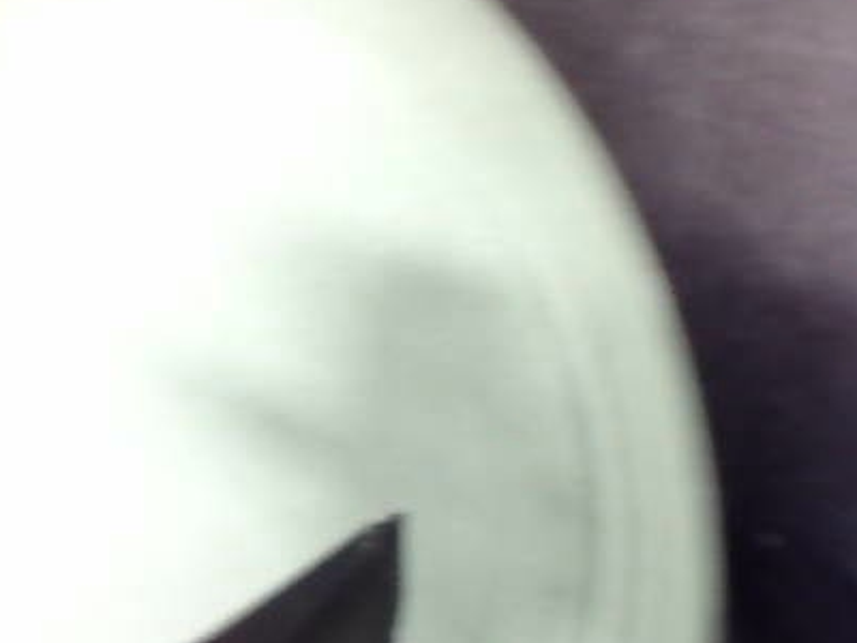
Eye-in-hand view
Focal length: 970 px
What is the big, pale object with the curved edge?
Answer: It looks like a round plate.
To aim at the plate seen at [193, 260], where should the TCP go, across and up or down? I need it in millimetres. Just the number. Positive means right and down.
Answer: -64, -27
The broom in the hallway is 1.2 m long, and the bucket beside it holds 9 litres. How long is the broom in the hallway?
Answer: The broom in the hallway is 1.2 m long.
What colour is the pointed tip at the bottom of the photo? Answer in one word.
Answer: Black
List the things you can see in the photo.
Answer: A plate, a pointed gripper tip, a dark surface
